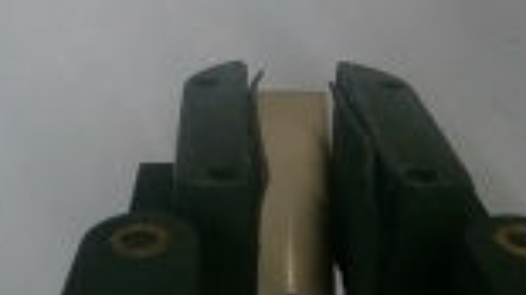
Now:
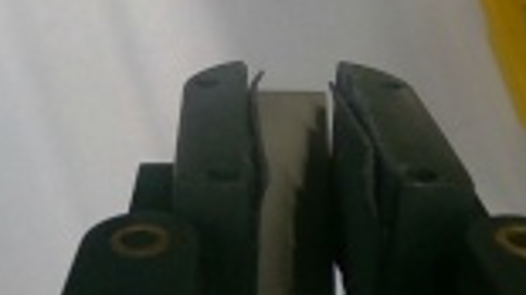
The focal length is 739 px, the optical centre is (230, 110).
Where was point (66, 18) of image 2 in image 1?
out of view
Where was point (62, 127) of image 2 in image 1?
out of view
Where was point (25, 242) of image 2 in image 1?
out of view
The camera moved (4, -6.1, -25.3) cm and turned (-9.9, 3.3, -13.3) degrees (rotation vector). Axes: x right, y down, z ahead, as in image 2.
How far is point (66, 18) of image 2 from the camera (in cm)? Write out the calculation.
In image 1: out of view, so can't triangulate
Depth ≈ 39.7 cm
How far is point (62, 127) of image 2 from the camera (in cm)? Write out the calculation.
In image 1: out of view, so can't triangulate
Depth ≈ 39.5 cm
